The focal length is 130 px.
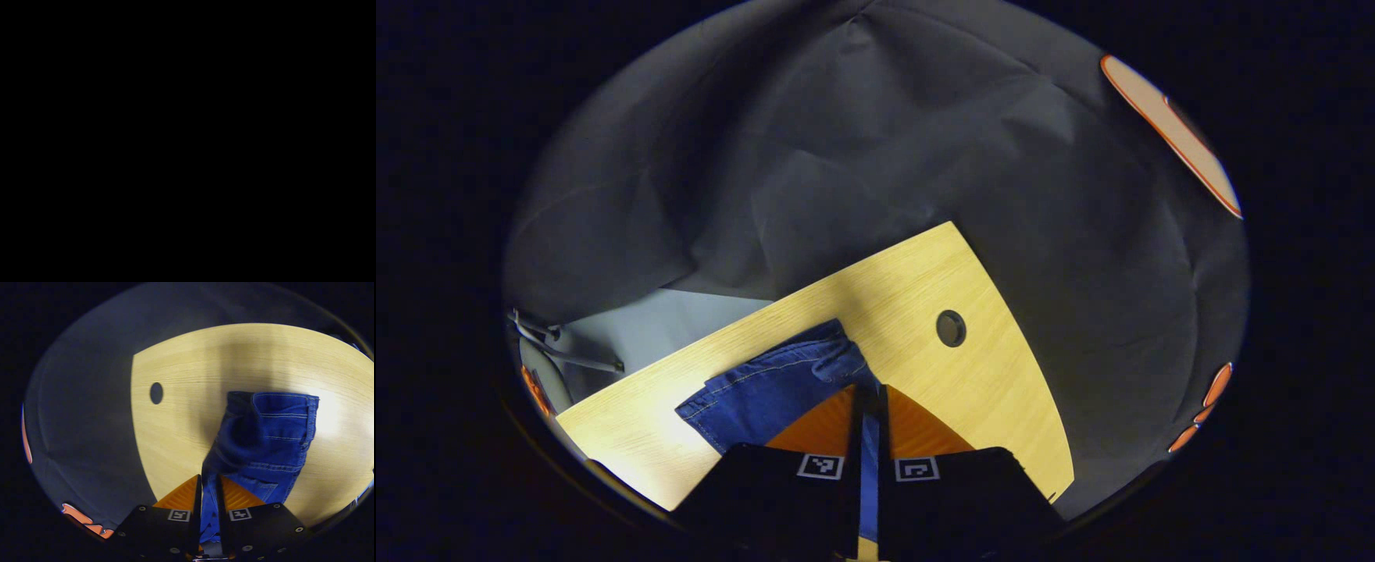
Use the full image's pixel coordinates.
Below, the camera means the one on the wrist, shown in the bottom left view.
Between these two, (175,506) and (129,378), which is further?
(129,378)

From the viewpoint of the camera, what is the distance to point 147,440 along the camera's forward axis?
15.17 inches

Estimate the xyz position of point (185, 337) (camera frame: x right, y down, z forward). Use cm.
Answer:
(-1.2, -21.0, 21.6)

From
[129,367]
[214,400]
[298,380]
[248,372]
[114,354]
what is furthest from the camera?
[129,367]

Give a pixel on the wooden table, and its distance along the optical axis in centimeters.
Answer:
[258, 355], 13.9 centimeters

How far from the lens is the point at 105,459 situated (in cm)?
32.0

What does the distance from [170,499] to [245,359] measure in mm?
220

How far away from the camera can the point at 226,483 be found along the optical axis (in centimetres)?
10.9

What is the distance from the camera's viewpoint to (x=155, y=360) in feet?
0.952

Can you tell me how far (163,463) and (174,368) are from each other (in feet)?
0.968

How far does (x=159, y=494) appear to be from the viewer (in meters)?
0.457

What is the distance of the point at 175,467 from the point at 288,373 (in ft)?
1.133

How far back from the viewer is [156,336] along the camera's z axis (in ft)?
1.051

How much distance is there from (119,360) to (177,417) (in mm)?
290

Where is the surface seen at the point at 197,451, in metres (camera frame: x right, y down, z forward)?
(0.021, 0.071, 0.255)

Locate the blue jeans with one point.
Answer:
(266, 437)

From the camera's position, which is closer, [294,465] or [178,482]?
[294,465]

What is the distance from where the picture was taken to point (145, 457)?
427mm

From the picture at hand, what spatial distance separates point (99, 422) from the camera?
30.7 centimetres
